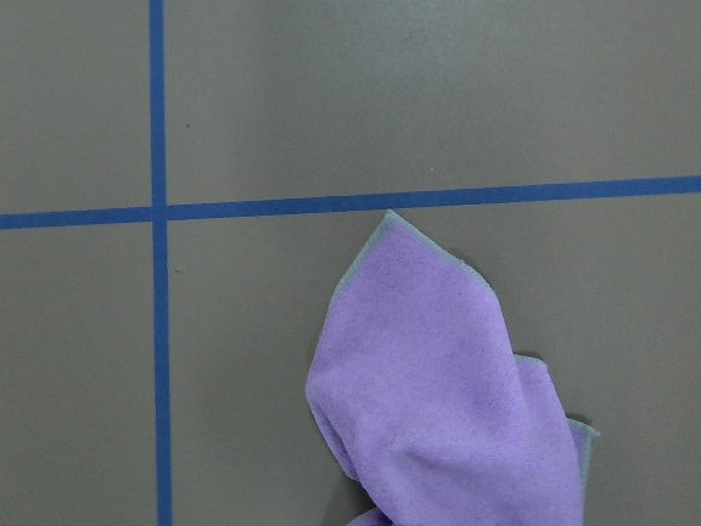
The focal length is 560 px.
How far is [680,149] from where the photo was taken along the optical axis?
336mm

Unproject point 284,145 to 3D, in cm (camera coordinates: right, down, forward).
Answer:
(-4.3, -7.6, 36.1)

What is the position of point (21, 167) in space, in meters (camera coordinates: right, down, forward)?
(-0.222, -0.065, 0.378)

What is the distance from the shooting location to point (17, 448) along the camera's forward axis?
376 mm

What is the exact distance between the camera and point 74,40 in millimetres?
375

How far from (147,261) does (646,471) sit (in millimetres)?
336

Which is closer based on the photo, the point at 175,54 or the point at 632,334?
the point at 632,334

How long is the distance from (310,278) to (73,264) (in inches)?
6.28

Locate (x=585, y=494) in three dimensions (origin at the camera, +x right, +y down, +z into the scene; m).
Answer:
(0.142, 0.140, 0.343)

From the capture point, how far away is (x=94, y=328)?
1.219 feet

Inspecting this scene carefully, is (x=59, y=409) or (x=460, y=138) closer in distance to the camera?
(x=460, y=138)

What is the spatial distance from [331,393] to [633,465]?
186 millimetres

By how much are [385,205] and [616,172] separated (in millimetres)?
141

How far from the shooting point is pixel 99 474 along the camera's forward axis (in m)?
0.370

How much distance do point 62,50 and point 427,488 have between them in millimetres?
363

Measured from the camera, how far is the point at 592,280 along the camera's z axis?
0.342 m

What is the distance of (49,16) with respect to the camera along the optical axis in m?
0.377

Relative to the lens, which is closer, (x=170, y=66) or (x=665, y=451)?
(x=665, y=451)

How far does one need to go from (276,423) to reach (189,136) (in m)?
0.194

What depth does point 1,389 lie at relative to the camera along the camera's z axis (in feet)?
1.239

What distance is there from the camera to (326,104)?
358 millimetres
